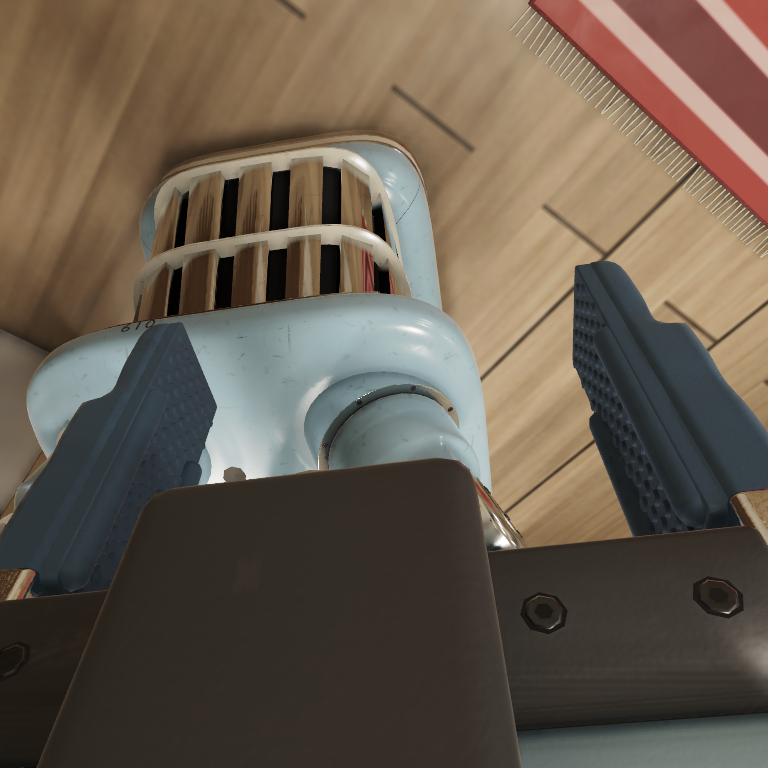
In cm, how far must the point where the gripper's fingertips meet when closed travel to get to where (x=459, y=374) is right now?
49.7

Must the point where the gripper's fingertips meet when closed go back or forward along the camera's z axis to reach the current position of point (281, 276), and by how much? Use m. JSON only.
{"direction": "forward", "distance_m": 0.617}

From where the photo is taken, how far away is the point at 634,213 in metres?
1.077

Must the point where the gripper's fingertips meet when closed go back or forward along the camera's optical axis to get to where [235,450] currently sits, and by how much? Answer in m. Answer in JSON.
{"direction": "forward", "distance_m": 0.549}

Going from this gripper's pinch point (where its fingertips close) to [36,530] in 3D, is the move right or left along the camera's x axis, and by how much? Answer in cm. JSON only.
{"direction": "left", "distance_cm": 5.6}

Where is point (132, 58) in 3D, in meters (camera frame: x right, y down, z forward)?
(-0.376, -0.486, 0.931)

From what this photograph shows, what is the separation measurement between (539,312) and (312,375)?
0.680m

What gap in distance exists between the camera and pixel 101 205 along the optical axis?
3.501ft

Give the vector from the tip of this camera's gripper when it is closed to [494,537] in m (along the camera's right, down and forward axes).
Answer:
(0.087, 0.131, 0.331)

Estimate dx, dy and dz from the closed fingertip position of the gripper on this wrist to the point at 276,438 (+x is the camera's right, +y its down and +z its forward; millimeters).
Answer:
(-120, 72, 538)

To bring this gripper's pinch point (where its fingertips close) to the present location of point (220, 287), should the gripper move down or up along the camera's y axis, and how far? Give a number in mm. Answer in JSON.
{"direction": "up", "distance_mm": 109}

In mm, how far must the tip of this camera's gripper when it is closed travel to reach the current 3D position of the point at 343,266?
610

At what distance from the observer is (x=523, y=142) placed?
3.297ft

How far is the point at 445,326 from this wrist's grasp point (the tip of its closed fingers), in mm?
479

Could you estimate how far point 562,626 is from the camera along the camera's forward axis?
6.4 centimetres

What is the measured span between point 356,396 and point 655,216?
2.447 feet

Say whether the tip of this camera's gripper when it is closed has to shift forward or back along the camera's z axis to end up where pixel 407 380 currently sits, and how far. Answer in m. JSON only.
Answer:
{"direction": "forward", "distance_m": 0.471}

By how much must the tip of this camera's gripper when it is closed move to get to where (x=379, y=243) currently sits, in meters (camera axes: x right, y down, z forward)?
(-0.005, -0.166, 0.626)

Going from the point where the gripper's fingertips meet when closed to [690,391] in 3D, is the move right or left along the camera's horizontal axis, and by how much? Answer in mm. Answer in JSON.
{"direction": "right", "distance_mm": 51}

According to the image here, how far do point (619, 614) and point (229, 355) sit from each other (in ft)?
1.963
